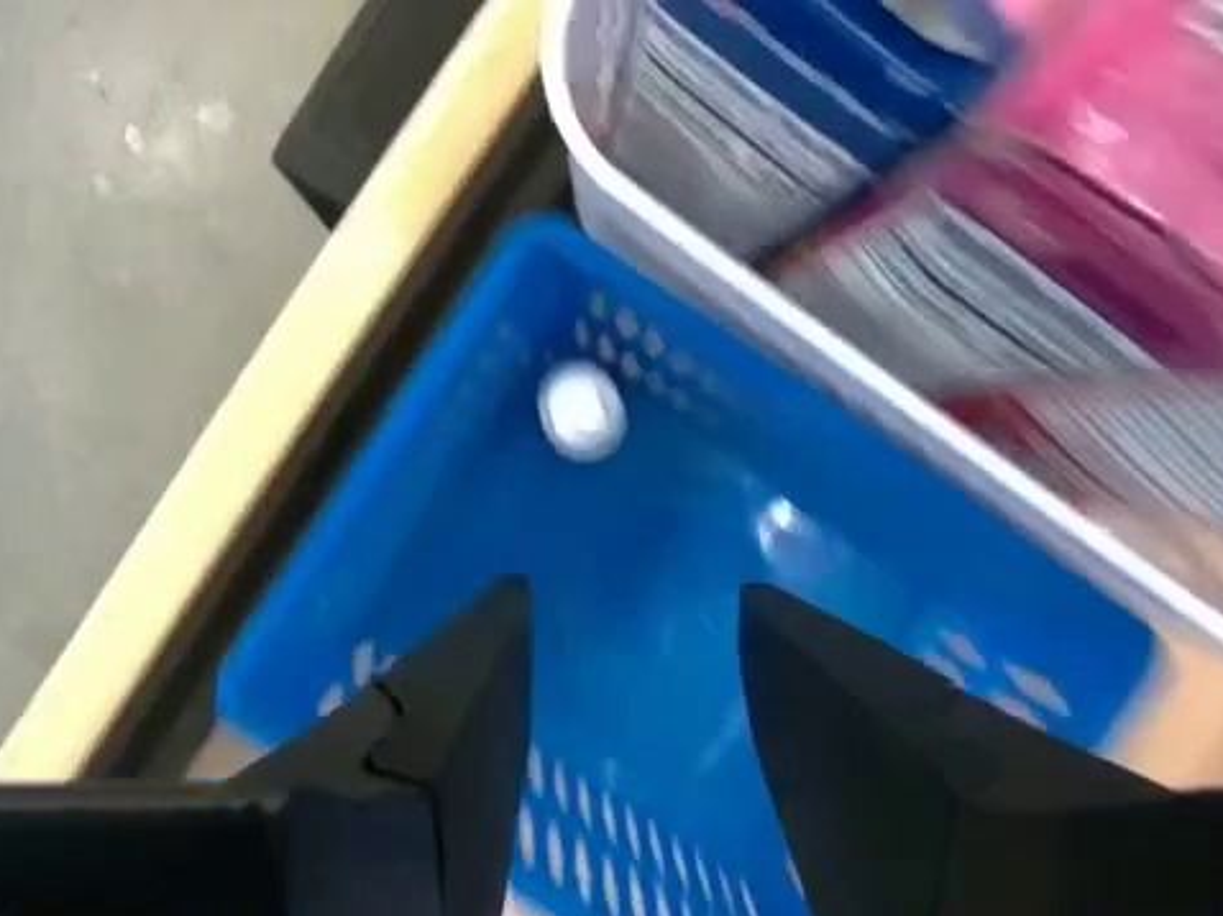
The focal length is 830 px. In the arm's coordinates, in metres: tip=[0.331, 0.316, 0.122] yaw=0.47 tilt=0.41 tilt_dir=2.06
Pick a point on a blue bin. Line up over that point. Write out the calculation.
Blue bin: pixel (620, 602)
Spot straight below the gripper: (607, 568)
Offset right in the picture ≈ 0.004 m
Offset up in the picture ≈ -0.009 m
Picture right, in the arm's axes = (cos(yaw), sin(yaw)) = (cos(0.47), sin(0.47)) = (0.892, 0.453)
Picture up, in the arm's axes = (-sin(yaw), cos(yaw)) = (-0.453, 0.892)
Move = offset right × picture right + offset up × picture up = 0.004 × (0.892, 0.453) + (-0.009) × (-0.453, 0.892) = (0.008, -0.006) m
New position = tip + move = (0.331, 0.316) + (0.008, -0.006) = (0.339, 0.310) m
Length of the move = √(0.008² + (-0.006)²) = 0.010 m
Lined up to begin with (within 0.02 m)? 0.010 < 0.02, so yes
